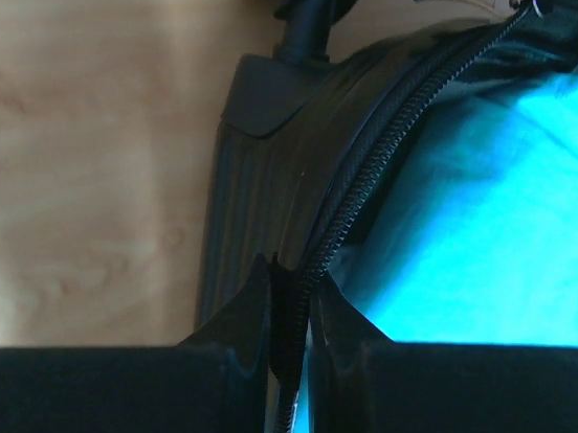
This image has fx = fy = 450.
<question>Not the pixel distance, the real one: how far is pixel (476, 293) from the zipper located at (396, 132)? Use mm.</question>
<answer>126 mm</answer>
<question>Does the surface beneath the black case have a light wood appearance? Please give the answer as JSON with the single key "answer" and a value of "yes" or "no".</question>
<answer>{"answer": "yes"}</answer>
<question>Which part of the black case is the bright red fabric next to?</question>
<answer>The fabric is bright blue rather than red, and it lies beside the zippered edge of the case.</answer>
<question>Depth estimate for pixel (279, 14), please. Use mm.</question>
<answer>203 mm</answer>
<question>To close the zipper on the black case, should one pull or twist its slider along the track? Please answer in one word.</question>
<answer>Pull</answer>
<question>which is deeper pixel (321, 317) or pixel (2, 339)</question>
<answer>pixel (2, 339)</answer>
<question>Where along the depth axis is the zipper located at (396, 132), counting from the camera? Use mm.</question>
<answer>108 mm</answer>
